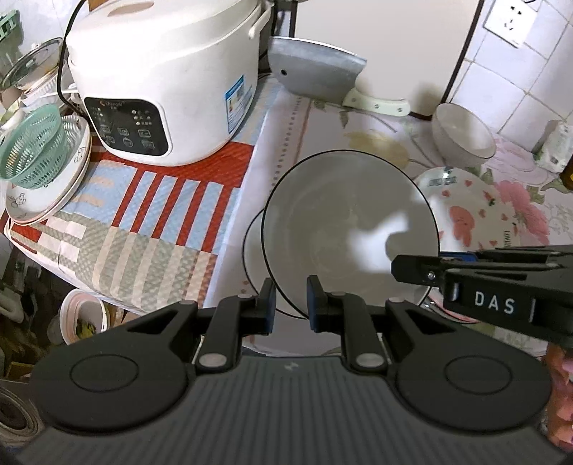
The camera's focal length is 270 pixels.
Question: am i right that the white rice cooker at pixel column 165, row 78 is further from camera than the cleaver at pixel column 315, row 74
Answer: no

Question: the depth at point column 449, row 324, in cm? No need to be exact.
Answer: 7 cm

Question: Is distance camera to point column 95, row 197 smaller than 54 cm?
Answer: yes

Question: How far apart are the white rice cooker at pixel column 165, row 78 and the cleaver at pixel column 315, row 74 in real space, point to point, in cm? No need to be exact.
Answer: 26 cm

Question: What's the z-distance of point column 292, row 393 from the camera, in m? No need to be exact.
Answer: 0.05 m

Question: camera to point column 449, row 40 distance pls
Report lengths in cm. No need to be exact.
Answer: 28 cm

